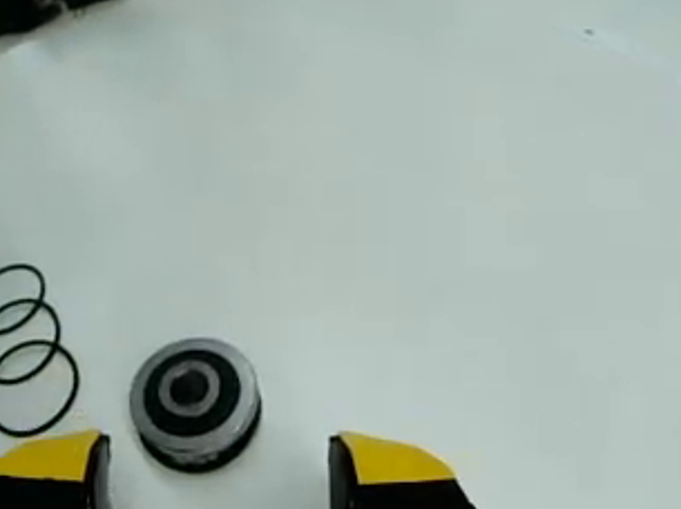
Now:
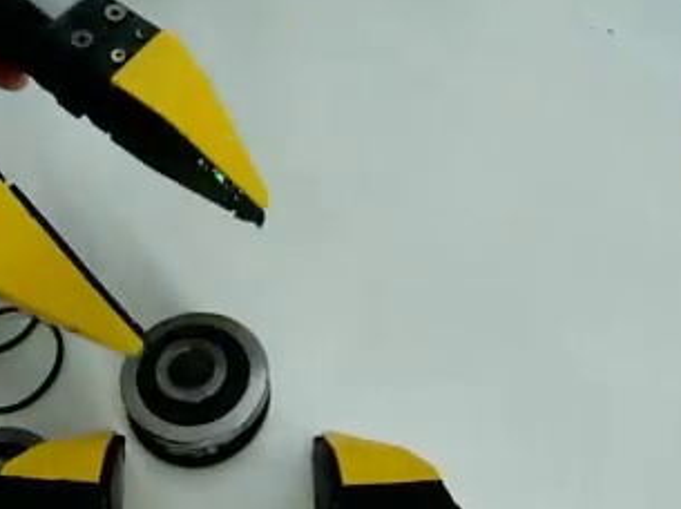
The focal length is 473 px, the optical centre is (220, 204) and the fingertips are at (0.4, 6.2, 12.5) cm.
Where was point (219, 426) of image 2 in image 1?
[216, 436]
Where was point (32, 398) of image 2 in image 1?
[53, 421]
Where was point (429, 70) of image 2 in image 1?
[410, 90]
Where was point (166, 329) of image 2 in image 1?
[166, 354]
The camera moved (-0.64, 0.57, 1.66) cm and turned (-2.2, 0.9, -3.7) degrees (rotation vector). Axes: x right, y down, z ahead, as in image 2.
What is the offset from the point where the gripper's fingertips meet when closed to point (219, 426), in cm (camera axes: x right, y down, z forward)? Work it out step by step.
In image 1: (216, 436)
Lens distortion: noticeable, but triangulation still works here
Corrected for the turn = (216, 436) rotated by (2.2, -0.9, 3.7) degrees = (195, 413)
Shift in x = 195 − 219 = -24 px
Pixels from centre = 195 − 220 = -25 px
Depth = (focal length × move right − pixels from centre × move ahead) ÷ shift = (473 × (-0.64) − (-25) × 1.66) ÷ (-24) = (-302.72 − (-41.5)) ÷ (-24) = -261.22 ÷ (-24) = 10.9 cm
Right of the camera ≈ 0.0 cm
Down from the camera ≈ 5.6 cm
From the fingertips = (right, down, depth) − fingertips = (0.0, 5.6, 10.9) − (0.4, 6.2, 12.5) = (-0.4, -0.6, -1.6) cm
Between the fingers? yes
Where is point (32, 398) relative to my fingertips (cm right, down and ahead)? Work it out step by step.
In image 1: (53, 421)
Lens distortion: too large to triangulate
Depth ≈ 13.7 cm
Right of the camera ≈ -6.1 cm
Down from the camera ≈ 6.3 cm
From the fingertips = (right, down, depth) − fingertips = (-6.1, 6.3, 13.7) − (0.4, 6.2, 12.5) = (-6.5, 0.1, 1.2) cm
Between the fingers? no
